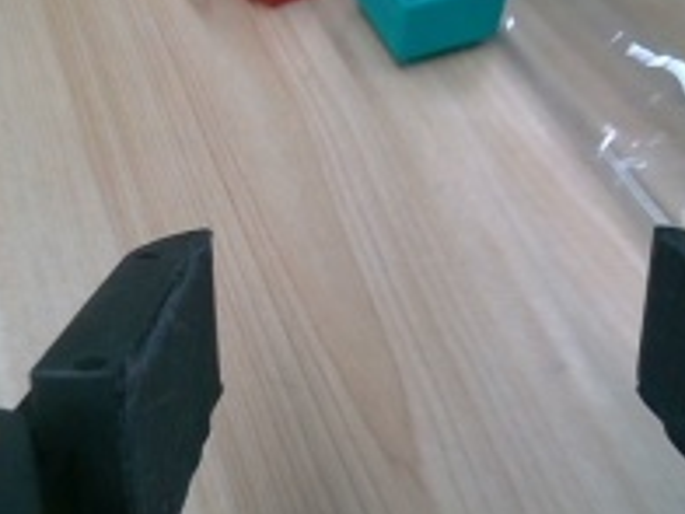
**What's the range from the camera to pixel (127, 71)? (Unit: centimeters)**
20.3 cm

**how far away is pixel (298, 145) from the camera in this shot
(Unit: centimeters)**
19.1 cm

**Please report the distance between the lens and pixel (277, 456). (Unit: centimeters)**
14.8 cm

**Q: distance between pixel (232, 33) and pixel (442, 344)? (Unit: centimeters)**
10.9 cm

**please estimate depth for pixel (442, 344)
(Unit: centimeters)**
16.3 cm

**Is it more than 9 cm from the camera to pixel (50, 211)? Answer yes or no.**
yes

